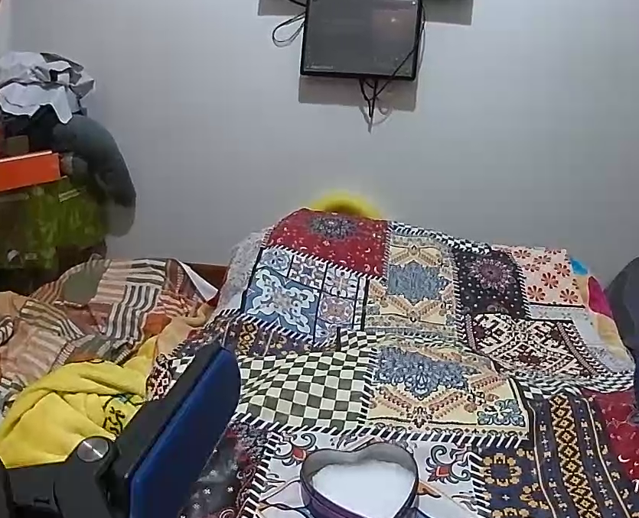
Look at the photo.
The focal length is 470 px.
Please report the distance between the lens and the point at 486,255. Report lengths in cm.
Somewhere near 96.7 centimetres.

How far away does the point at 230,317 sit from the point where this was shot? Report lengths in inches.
Estimated at 29.4 inches.

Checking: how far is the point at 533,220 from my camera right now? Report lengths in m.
1.581 metres or so.

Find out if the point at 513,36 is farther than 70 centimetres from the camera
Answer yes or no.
yes

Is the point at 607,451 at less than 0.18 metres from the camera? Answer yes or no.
no

